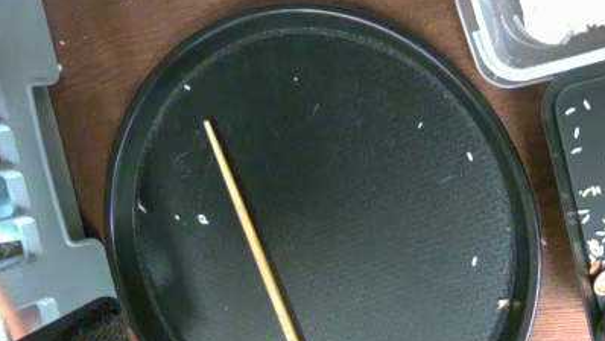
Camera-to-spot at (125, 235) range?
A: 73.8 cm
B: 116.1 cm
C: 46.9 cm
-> C
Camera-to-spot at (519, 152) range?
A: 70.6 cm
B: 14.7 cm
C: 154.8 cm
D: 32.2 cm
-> D
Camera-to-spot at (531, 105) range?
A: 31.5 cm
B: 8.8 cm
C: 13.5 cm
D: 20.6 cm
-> A
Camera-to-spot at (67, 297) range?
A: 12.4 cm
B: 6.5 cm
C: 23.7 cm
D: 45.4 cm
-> D
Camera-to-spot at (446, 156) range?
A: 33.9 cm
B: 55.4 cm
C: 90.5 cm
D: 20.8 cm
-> A
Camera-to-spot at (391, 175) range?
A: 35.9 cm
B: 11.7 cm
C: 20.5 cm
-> A
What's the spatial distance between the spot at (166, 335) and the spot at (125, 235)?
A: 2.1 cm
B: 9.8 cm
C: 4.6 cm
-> B
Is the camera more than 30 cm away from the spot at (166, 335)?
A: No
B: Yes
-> B
